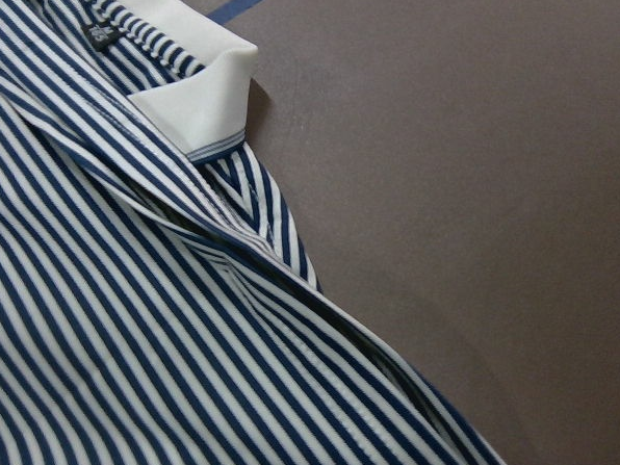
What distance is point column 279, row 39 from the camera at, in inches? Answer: The camera is 8.8 inches from point column 279, row 39.
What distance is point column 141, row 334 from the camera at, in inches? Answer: The camera is 6.9 inches from point column 141, row 334.
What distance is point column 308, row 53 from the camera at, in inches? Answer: The camera is 8.6 inches from point column 308, row 53.
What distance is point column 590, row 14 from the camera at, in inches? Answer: The camera is 8.4 inches from point column 590, row 14.
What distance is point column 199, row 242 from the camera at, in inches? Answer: The camera is 6.9 inches from point column 199, row 242.
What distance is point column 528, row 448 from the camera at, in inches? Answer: The camera is 6.2 inches from point column 528, row 448.
